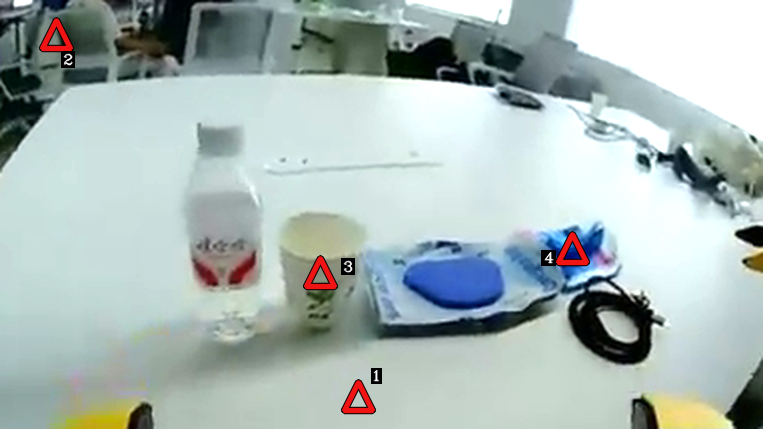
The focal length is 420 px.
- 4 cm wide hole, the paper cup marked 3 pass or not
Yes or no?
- no
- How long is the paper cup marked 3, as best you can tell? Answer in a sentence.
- In real life, the paper cup marked 3 is about 9.8 cm long.
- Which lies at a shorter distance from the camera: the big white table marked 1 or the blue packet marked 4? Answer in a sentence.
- Of the two, the big white table marked 1 and the blue packet marked 4, the one nearest the camera is the big white table.
